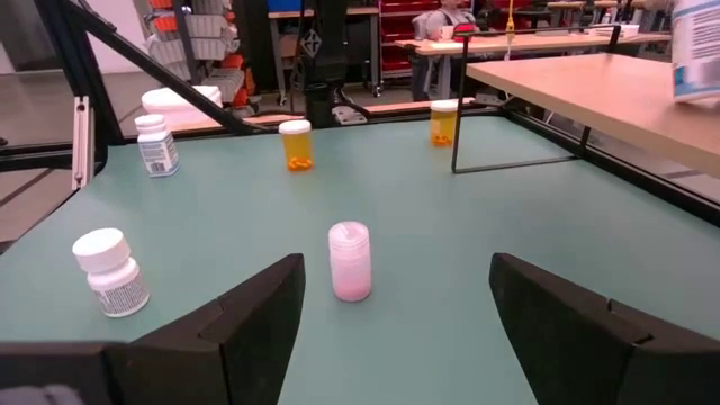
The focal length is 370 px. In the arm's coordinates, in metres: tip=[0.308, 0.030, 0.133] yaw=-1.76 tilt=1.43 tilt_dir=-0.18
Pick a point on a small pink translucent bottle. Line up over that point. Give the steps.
Small pink translucent bottle: at (349, 235)
Where the gripper would land: below the picture
Offset right in the picture ≈ -0.026 m
Offset up in the picture ≈ 0.149 m
Picture right, in the arm's axes = (cos(yaw), sin(yaw)) = (cos(-1.76), sin(-1.76)) = (-0.188, -0.982)
Picture up, in the arm's axes = (-sin(yaw), cos(yaw)) = (0.982, -0.188)
Move = offset right · picture right + offset up · picture up = -0.026 · (-0.188, -0.982) + 0.149 · (0.982, -0.188) = (0.151, -0.002) m
Goal = tip + move = (0.308, 0.030) + (0.151, -0.002) = (0.459, 0.028) m
Distance to move = √(0.151² + (-0.002)²) = 0.151 m
Lined up to begin with (within 0.02 m)? 0.151 ≥ 0.02, so no
